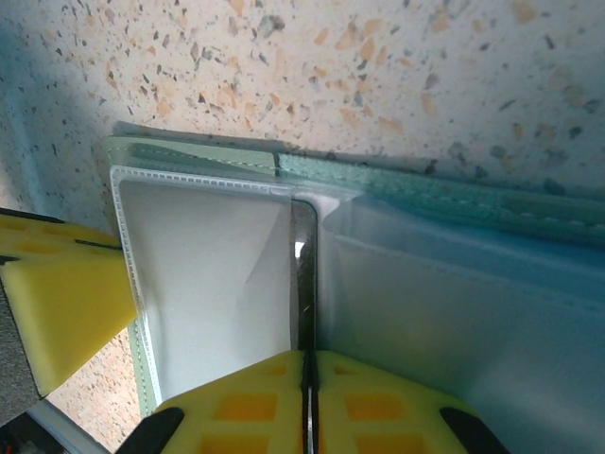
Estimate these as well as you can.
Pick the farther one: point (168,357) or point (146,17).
Point (168,357) is further away.
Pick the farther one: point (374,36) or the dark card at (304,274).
The dark card at (304,274) is further away.
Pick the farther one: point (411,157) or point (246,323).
Point (246,323) is further away.
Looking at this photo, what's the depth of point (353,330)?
Close to 8.0 centimetres.
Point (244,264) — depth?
Depth: 9.1 centimetres.
